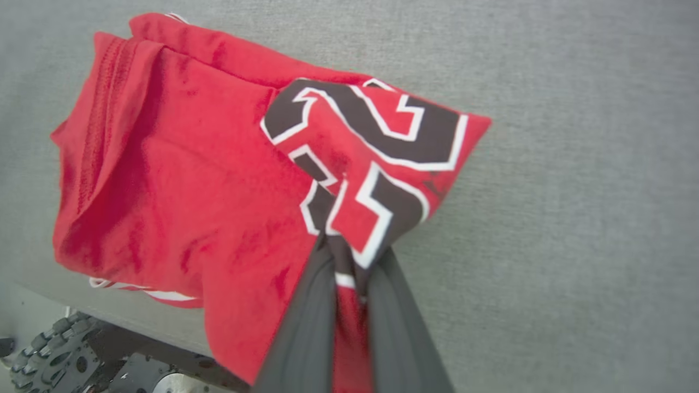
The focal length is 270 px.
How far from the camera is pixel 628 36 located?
0.143m

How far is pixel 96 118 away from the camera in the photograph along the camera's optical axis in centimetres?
14.2

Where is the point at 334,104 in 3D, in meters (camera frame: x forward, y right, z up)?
(0.098, -0.005, 0.033)

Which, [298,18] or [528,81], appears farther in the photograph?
[298,18]

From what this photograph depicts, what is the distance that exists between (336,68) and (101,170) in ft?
0.465

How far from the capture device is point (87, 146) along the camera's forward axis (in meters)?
0.139

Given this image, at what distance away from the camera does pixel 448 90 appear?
0.153 m

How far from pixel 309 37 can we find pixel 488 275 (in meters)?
0.178

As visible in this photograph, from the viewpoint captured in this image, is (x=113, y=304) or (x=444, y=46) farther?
(x=113, y=304)

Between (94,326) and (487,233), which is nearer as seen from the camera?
(487,233)

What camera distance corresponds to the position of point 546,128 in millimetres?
142

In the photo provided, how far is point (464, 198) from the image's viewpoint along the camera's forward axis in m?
0.145

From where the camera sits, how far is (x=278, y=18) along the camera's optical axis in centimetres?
17.8

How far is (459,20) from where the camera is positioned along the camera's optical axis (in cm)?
15.8

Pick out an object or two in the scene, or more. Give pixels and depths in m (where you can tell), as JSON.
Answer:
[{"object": "knobbly dark wheel", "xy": [37, 349]}, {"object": "garment", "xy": [181, 179], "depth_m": 0.146}]

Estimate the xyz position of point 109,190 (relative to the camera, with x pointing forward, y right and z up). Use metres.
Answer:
(0.139, -0.128, 0.002)

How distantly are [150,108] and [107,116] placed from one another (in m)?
0.022

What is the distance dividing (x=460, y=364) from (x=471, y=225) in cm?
7.6
